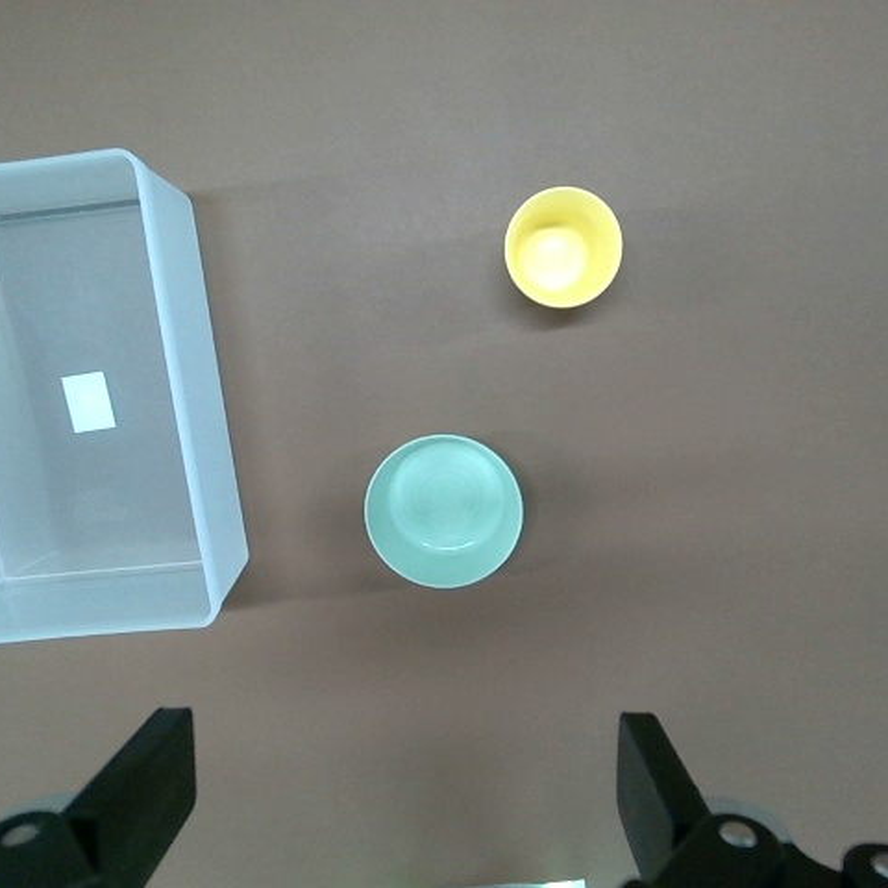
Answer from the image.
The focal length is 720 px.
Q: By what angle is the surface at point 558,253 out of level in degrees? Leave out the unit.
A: 4
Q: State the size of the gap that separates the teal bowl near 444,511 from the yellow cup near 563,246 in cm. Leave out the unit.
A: 11.8
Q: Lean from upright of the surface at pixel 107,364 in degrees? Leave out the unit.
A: 87
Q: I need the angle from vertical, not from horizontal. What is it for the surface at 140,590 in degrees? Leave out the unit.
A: 4
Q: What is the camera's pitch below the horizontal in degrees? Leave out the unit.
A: 78
